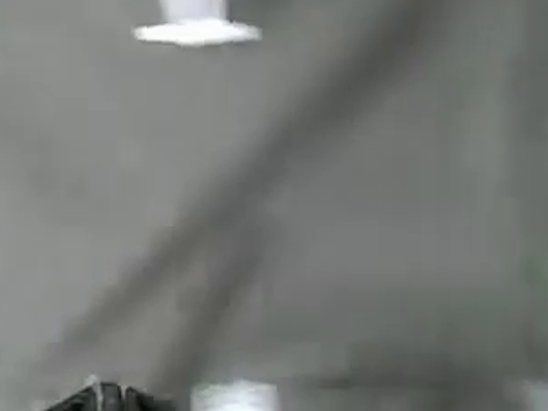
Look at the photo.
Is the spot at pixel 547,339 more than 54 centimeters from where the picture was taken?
no
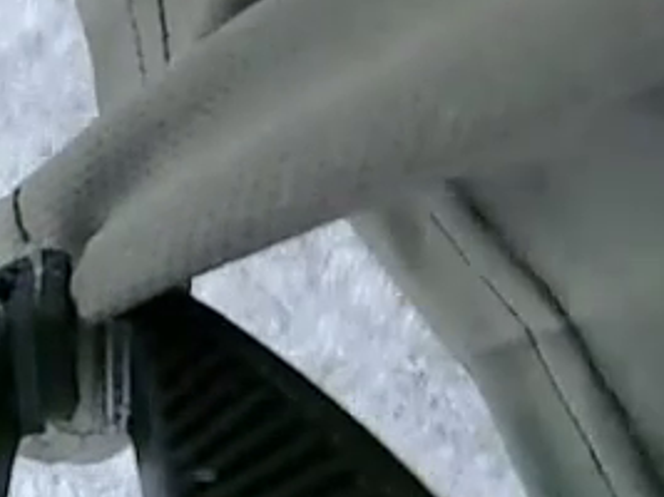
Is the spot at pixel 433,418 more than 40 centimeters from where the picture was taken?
no
